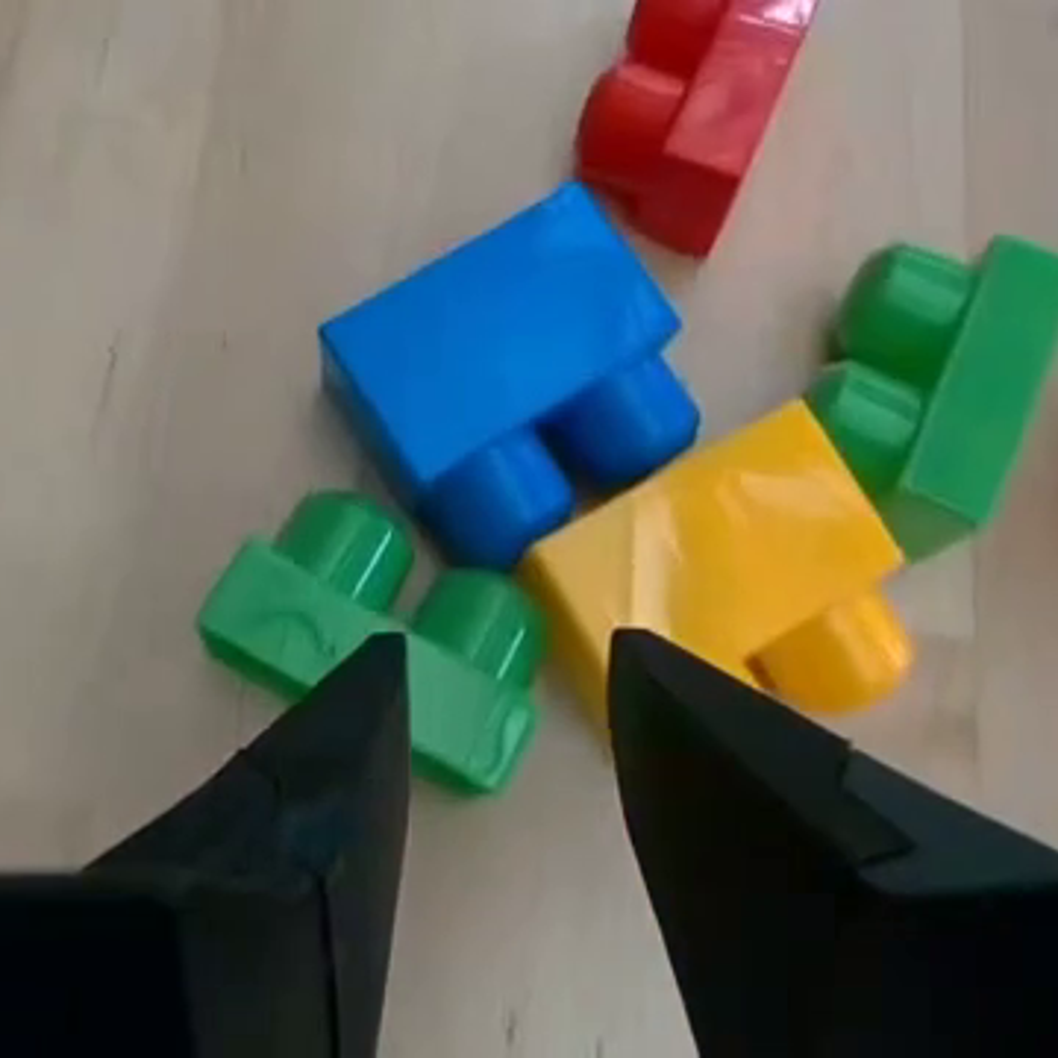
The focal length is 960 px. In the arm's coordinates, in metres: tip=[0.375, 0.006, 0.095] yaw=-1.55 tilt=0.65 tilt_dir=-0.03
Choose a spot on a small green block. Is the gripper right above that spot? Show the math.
Small green block: pixel (286, 612)
Going straight down, the gripper lands at: (452, 734)
Error right in the picture ~ -0.031 m
Error up in the picture ~ 0.022 m
Picture right, in the arm's axes = (cos(yaw), sin(yaw)) = (cos(-1.55), sin(-1.55)) = (0.021, -1.000)
Picture up, in the arm's axes = (-sin(yaw), cos(yaw)) = (1.000, 0.021)
Move = error right * picture right + error up * picture up = -0.031 * (0.021, -1.000) + 0.022 * (1.000, 0.021) = (0.021, 0.031) m
Goal = tip + move = (0.375, 0.006) + (0.021, 0.031) = (0.396, 0.037) m
Length of the move = sqrt(0.021**2 + 0.031**2) = 0.037 m
Lined up (within 0.02 m)? 0.037 >= 0.02, so no
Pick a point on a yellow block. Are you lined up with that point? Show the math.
Yellow block: pixel (721, 559)
Going straight down, the gripper lands at: (452, 734)
Error right in the picture ~ 0.052 m
Error up in the picture ~ 0.033 m
Picture right, in the arm's axes = (cos(yaw), sin(yaw)) = (cos(-1.55), sin(-1.55)) = (0.021, -1.000)
Picture up, in the arm's axes = (-sin(yaw), cos(yaw)) = (1.000, 0.021)
Move = error right * picture right + error up * picture up = 0.052 * (0.021, -1.000) + 0.033 * (1.000, 0.021) = (0.034, -0.051) m
Goal = tip + move = (0.375, 0.006) + (0.034, -0.051) = (0.409, -0.045) m
Length of the move = sqrt(0.034**2 + (-0.051)**2) = 0.061 m
Lined up (within 0.02 m)? 0.061 >= 0.02, so no
